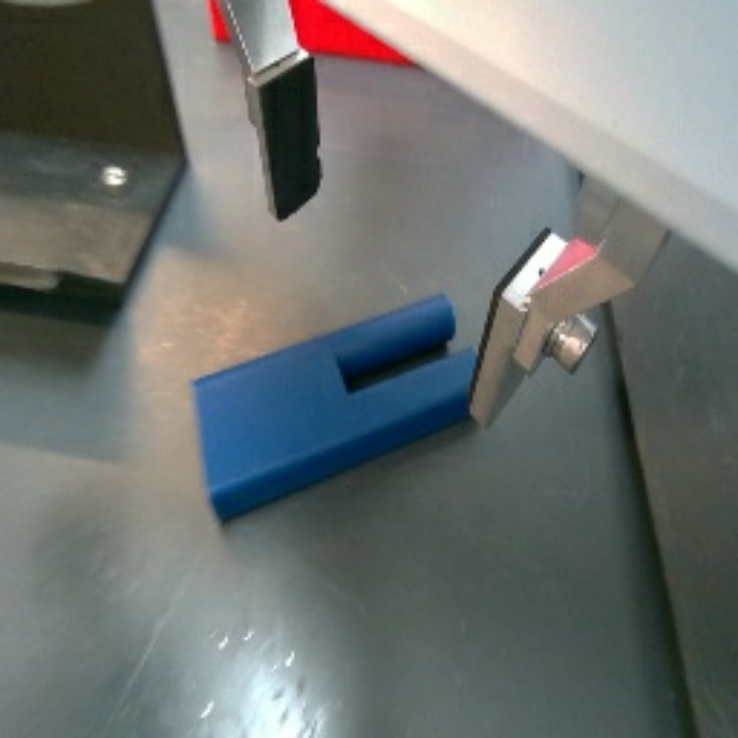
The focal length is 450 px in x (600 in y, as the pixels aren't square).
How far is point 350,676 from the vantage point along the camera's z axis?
0.129m

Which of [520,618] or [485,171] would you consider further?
[485,171]

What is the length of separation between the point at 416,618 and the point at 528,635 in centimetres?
3.4

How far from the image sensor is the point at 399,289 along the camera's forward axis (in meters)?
0.200

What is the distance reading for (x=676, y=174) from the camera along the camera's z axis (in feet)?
0.180

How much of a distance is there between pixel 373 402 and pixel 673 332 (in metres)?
0.113

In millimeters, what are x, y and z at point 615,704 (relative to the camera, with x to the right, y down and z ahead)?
(73, 72, 128)

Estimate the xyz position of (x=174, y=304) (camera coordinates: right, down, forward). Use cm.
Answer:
(-7.9, -2.1, 19.2)

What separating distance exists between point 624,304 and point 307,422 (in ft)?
0.445

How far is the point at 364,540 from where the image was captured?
0.484 ft

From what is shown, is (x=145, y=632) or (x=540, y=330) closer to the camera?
(x=540, y=330)

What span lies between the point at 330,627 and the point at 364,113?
21.5 centimetres

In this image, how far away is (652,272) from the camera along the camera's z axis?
0.593ft

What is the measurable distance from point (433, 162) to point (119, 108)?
0.524 feet

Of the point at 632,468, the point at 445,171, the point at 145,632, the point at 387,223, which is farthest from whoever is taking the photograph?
the point at 445,171

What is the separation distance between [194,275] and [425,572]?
13.6 cm

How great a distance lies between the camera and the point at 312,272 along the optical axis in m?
0.203

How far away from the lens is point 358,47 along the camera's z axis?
0.290 m

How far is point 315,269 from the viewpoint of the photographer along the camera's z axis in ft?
0.670

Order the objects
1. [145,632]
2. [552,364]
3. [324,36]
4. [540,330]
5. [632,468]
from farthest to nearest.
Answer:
[324,36] > [552,364] > [632,468] > [145,632] > [540,330]

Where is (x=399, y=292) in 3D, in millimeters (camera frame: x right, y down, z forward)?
(17, -25, 200)

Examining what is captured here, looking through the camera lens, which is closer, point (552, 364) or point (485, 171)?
point (552, 364)

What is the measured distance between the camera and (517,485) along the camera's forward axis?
159 mm
